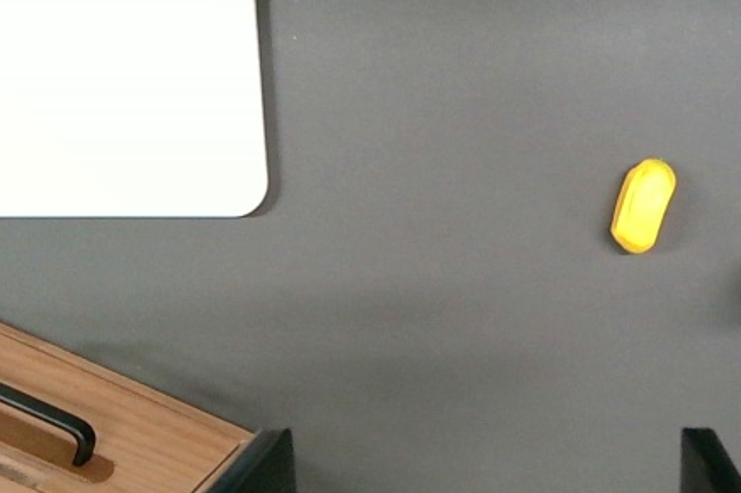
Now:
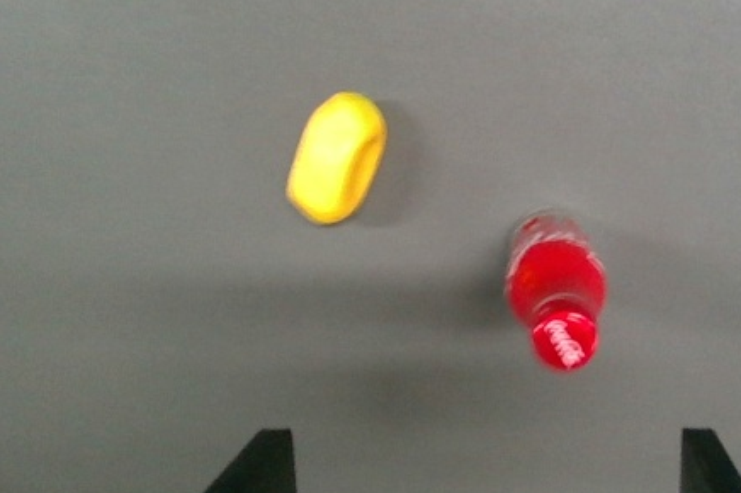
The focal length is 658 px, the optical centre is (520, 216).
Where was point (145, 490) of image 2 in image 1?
[495, 449]
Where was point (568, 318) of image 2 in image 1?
out of view
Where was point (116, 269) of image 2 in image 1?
[479, 291]
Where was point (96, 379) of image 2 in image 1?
[462, 370]
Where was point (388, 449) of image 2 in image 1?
[672, 412]
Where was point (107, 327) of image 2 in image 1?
[472, 332]
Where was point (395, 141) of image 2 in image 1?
[679, 190]
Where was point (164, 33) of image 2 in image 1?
[516, 124]
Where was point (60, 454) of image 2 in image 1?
[436, 425]
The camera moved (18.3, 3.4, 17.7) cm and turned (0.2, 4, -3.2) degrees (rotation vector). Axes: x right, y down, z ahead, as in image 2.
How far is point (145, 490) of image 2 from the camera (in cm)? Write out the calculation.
Match in image 1: (495, 449)
Lens distortion: small
Without the rotation = (495, 449) rotated by (-0.2, -4, 3.2) degrees = (436, 450)
Disparity in x = 436 - 145 = 291 px
Pixels from centre = 436 - 520 = -84 px
Depth = (focal length × move right - pixels from centre × move ahead) / disparity = (658 × 18.3 - (-84) × 17.7) / 291 = (12041.4 - (-1486.8)) / 291 = 13528.2 / 291 = 46.5 cm
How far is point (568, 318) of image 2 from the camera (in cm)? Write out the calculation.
Match in image 1: out of view, so can't triangulate
Estimated depth ≈ 24.9 cm
